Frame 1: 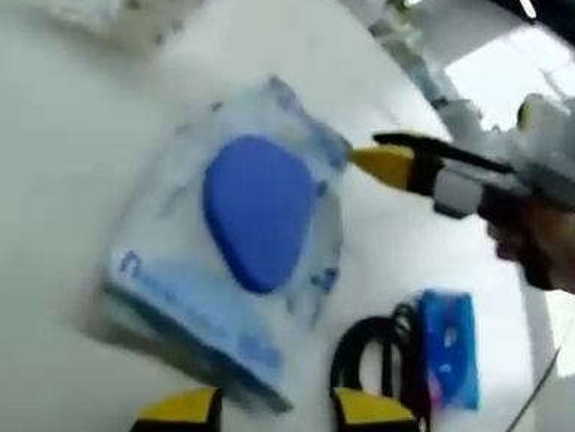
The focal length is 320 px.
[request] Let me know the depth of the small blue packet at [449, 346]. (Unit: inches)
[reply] 11.0 inches
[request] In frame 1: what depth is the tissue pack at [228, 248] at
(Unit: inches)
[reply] 6.1 inches
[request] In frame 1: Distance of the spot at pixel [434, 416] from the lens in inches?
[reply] 10.0 inches
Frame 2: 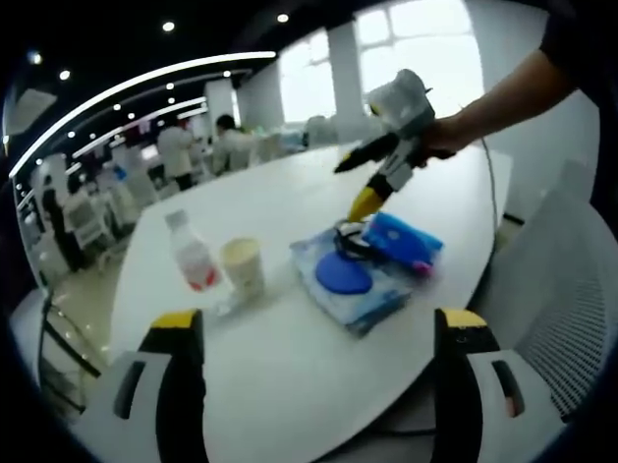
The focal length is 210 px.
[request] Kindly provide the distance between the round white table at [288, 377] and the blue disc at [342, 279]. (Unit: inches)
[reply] 6.7 inches
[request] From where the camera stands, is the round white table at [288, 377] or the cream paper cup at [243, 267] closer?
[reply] The round white table
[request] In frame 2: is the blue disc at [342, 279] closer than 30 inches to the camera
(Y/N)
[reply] Y
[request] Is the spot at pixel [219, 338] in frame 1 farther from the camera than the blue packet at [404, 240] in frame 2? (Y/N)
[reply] N
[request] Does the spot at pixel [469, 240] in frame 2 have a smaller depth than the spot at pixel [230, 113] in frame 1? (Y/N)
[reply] N
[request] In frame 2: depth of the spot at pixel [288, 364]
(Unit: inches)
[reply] 8.6 inches
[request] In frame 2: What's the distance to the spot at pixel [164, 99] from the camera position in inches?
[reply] 148.1 inches
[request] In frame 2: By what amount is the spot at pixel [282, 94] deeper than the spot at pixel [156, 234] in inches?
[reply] 131.5 inches
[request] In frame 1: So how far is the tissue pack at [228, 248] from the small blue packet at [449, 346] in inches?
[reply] 10.3 inches
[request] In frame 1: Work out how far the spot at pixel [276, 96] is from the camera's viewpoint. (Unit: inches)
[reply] 9.5 inches
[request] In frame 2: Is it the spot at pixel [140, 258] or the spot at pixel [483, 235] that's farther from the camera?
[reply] The spot at pixel [140, 258]
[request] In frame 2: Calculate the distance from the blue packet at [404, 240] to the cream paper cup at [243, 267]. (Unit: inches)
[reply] 10.2 inches
